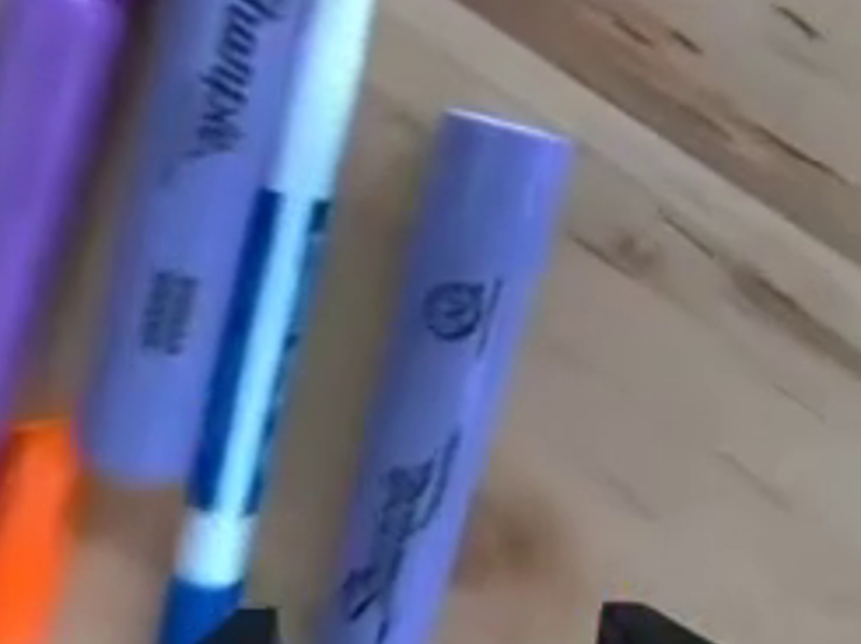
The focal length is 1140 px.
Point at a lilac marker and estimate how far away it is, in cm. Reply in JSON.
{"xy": [498, 180], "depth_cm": 15.0}
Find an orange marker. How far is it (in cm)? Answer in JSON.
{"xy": [36, 474], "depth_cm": 17.7}
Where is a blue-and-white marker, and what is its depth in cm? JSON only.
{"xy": [288, 229], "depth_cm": 15.8}
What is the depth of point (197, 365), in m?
0.162
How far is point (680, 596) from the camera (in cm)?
18.1
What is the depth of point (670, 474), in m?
0.174
